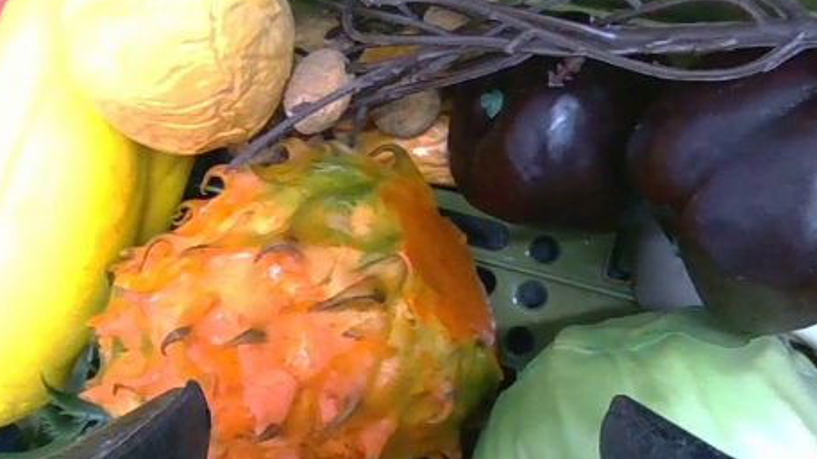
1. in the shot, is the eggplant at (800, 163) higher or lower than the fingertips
Higher.
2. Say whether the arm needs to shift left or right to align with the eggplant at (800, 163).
right
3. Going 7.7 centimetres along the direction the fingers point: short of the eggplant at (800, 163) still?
No.
